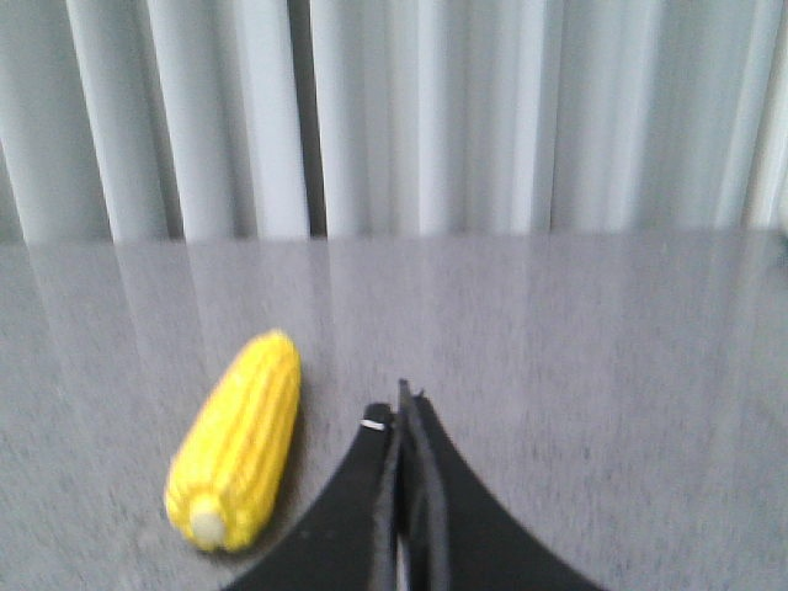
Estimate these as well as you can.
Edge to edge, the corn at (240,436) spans 5.2 centimeters.
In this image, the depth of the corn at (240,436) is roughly 29.4 centimeters.
